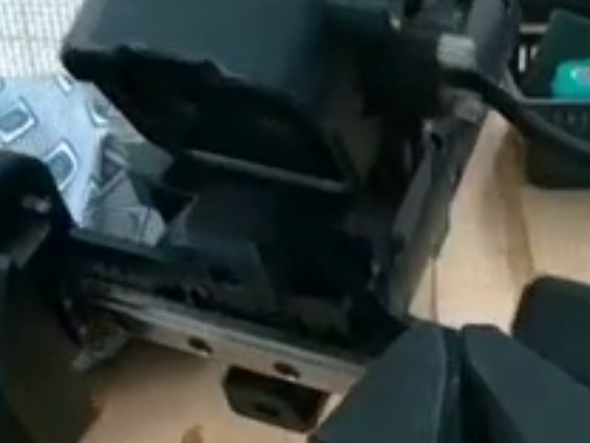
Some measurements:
Check if pixel (x=282, y=29) is closer to camera than pixel (x=251, y=237). Yes or no? Yes.
Check if pixel (x=526, y=15) is closer to camera than pixel (x=381, y=262). Yes or no? No.
Check if pixel (x=146, y=438) is closer to camera than pixel (x=574, y=274). Yes or no? Yes.
Let me know the depth of pixel (x=12, y=254). Tell me briefly. Maybe 19 centimeters.
What is the direct line distance between pixel (x=12, y=254) and pixel (x=381, y=262)? Tell me briefly. Close to 7 centimeters.
Estimate, in the real 3D scene, the distance from pixel (x=526, y=15) to pixel (x=251, y=237). Tell me briefly. Straight line: 61 centimeters.
